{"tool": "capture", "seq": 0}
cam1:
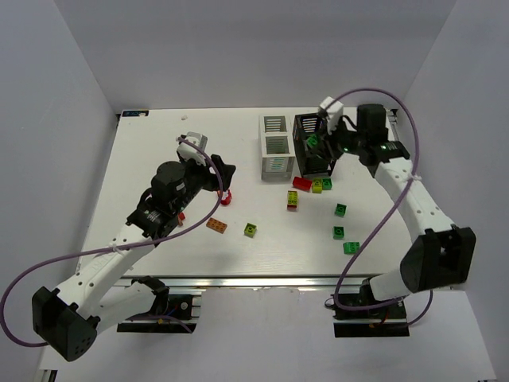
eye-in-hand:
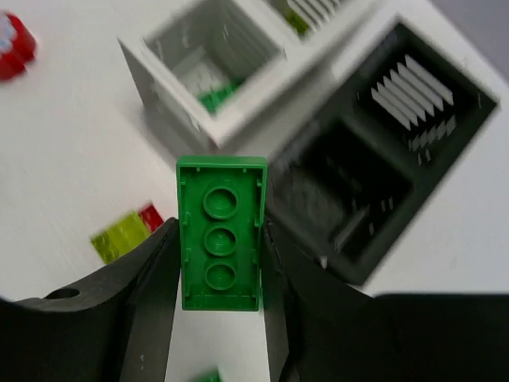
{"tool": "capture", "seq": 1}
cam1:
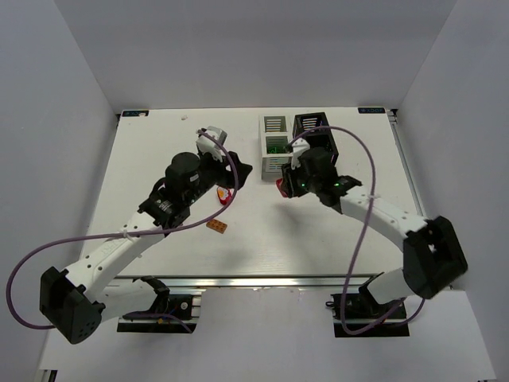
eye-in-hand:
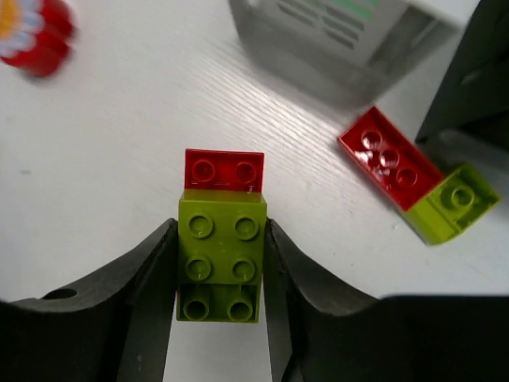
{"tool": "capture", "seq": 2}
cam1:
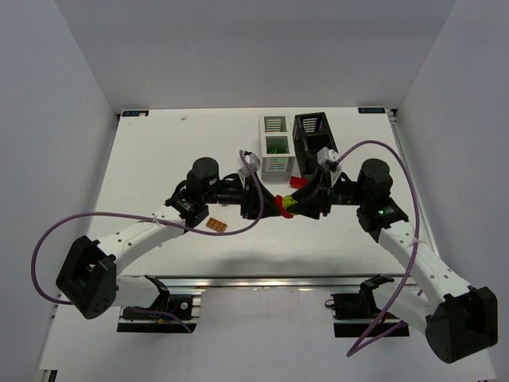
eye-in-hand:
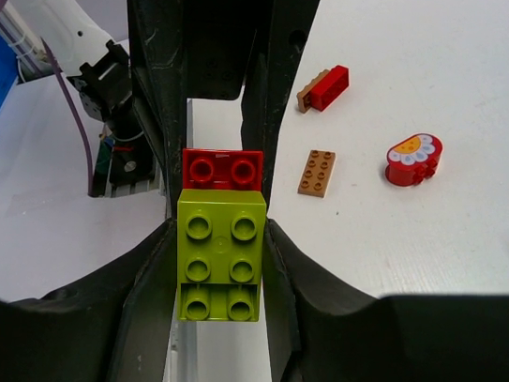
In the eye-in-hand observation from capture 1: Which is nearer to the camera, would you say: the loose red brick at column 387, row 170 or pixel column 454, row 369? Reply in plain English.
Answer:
Of the loose red brick at column 387, row 170 and pixel column 454, row 369, the one in front from the camera's view is pixel column 454, row 369.
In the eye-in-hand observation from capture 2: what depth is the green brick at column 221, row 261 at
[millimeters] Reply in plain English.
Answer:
Looking through the camera, the green brick at column 221, row 261 is about 133 mm away.
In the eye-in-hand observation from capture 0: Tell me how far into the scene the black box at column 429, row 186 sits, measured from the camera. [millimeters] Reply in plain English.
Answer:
The camera's distance to the black box at column 429, row 186 comes out to 273 mm.
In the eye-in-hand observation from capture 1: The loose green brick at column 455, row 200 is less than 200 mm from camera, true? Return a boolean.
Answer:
false
